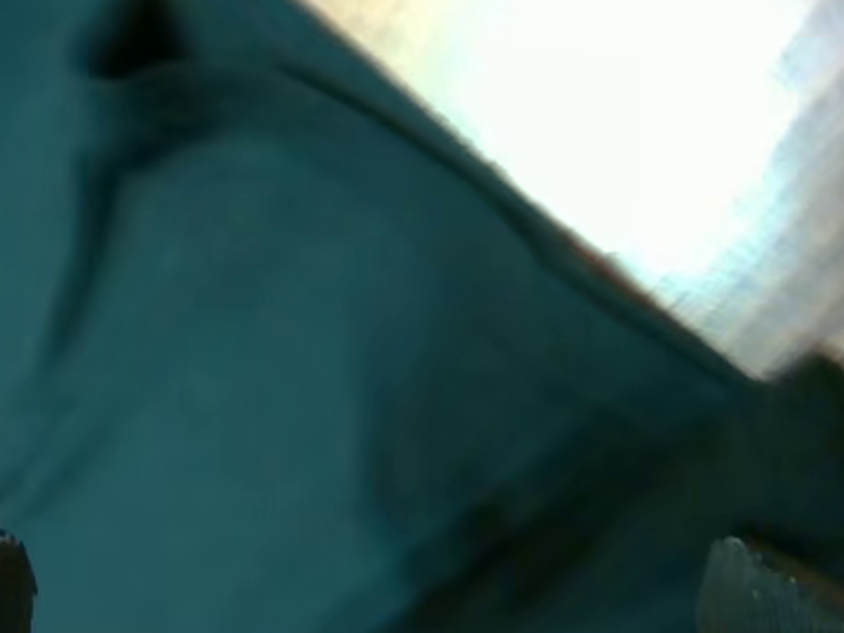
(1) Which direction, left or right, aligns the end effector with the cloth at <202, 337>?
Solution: left
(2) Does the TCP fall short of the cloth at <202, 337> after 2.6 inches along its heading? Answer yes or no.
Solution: yes
